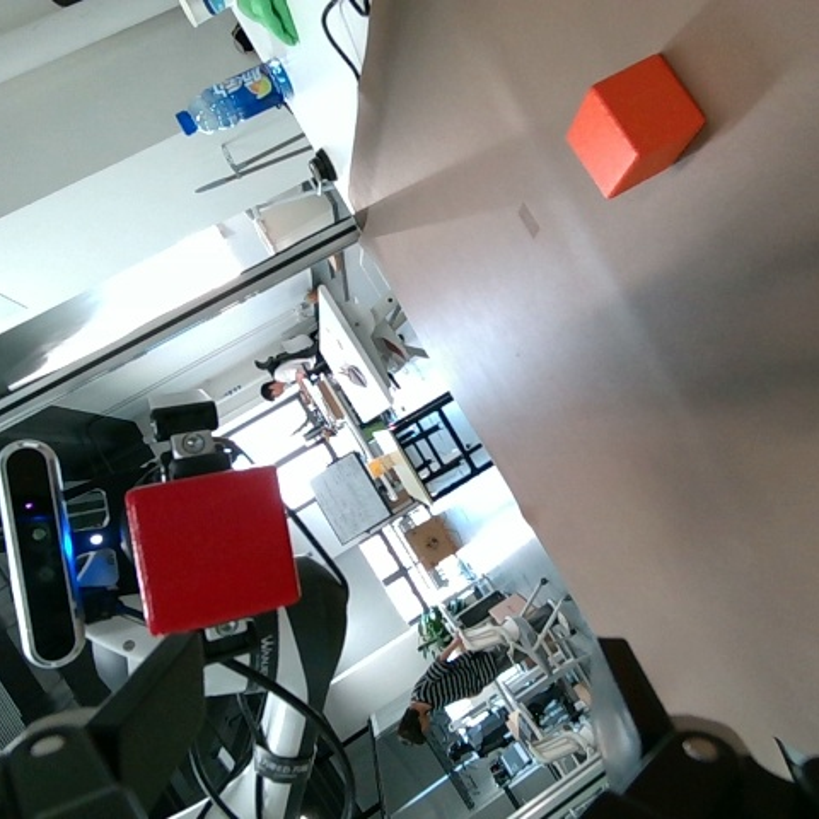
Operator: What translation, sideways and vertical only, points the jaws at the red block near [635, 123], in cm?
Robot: right: 11.5, up: 19.3
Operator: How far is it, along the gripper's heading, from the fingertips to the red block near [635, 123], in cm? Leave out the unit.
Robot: 21.7
